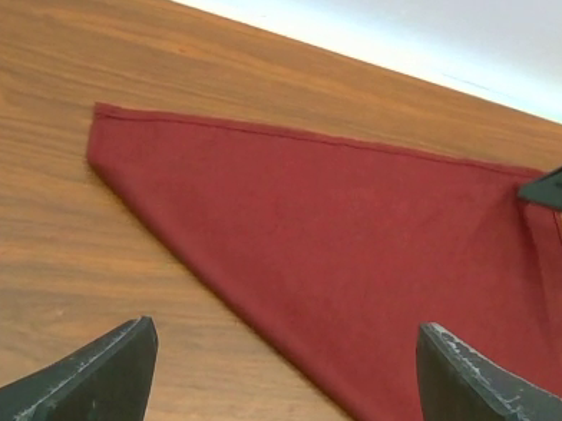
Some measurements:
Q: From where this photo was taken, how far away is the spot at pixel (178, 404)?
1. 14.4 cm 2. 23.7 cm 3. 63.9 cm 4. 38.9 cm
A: 4
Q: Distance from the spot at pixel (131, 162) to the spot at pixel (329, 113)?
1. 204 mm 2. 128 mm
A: 1
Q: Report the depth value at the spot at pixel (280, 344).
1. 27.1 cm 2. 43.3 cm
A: 2
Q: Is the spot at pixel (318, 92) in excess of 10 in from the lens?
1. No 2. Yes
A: 2
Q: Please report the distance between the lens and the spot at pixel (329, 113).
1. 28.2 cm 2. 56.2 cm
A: 2
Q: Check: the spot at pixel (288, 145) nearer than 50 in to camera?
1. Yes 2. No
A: 1
